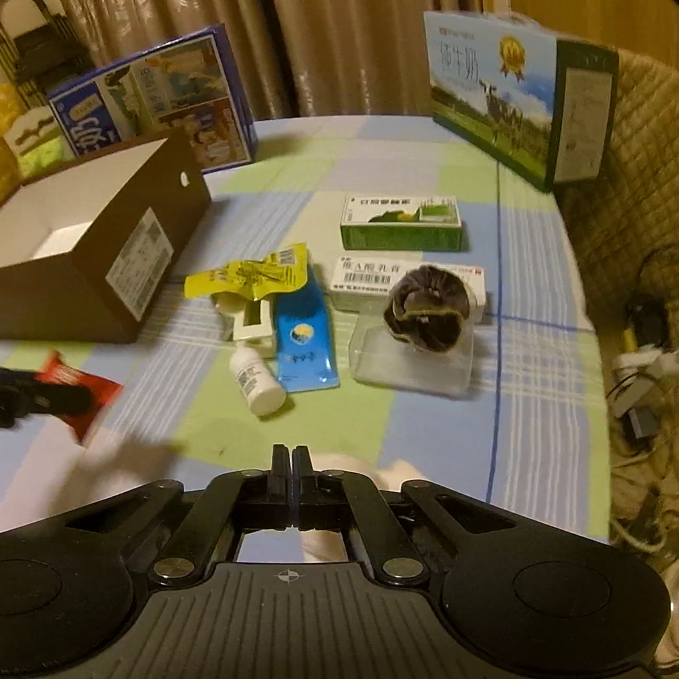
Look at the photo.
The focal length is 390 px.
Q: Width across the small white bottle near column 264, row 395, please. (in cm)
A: 2.4 cm or so.
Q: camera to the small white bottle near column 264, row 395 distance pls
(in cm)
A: About 26.7 cm.
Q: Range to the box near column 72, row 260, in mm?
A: Looks like 276 mm.
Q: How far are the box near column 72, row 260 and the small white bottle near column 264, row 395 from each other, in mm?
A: Best guess: 190 mm.
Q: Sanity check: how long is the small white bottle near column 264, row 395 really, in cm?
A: About 5.4 cm.
